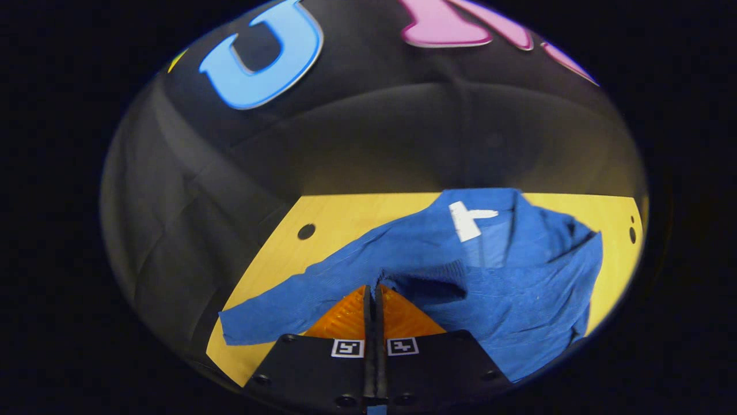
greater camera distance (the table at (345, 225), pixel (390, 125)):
the table at (345, 225)
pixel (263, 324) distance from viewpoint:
24 centimetres
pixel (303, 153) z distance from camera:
37 centimetres
